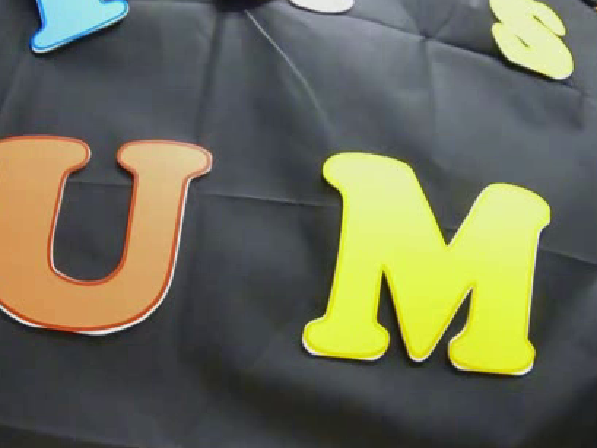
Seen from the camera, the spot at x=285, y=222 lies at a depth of fifty-eight centimetres.
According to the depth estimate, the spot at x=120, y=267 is fifty-three centimetres from the camera.
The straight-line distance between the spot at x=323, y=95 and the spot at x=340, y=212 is nineteen centimetres.
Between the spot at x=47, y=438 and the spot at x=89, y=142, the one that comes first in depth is the spot at x=47, y=438.
